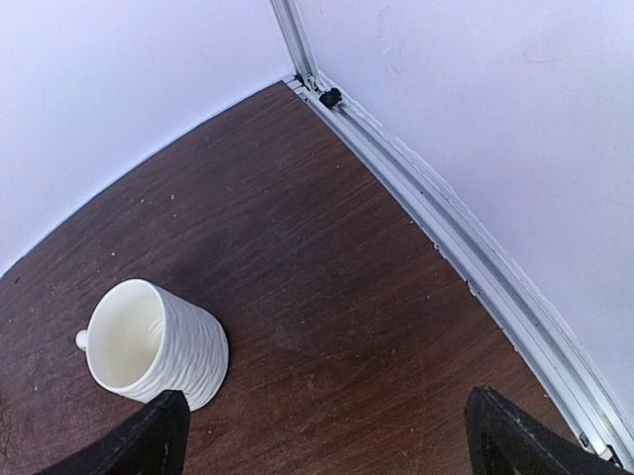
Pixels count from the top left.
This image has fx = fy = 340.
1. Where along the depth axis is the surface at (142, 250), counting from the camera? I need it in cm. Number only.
37.5
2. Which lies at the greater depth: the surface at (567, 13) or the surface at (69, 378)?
surface at (69, 378)
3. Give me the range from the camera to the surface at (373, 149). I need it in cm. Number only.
37.7
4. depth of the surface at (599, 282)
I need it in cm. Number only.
17.2
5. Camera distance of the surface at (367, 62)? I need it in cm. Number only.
35.0
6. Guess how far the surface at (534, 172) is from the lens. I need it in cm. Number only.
19.8
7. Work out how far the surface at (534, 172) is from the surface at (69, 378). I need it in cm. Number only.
50.9
